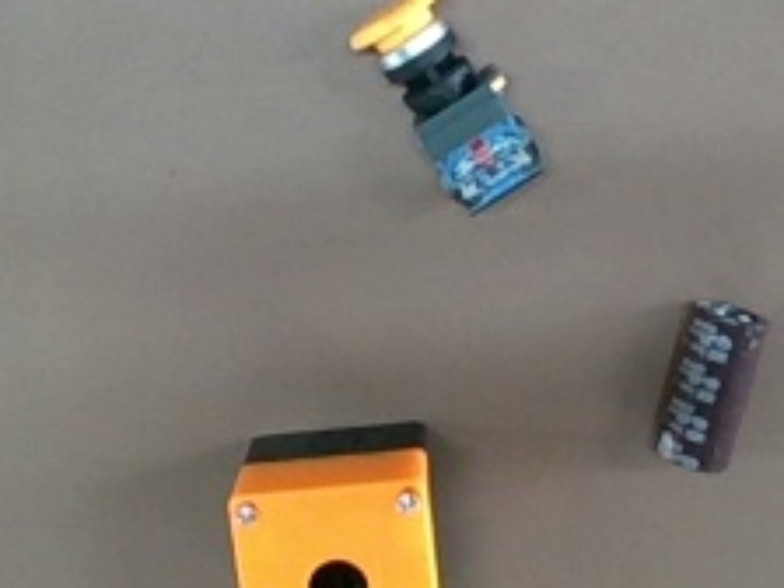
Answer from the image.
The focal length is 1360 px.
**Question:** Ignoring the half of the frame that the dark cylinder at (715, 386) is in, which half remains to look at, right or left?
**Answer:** left

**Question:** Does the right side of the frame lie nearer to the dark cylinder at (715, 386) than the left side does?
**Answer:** yes

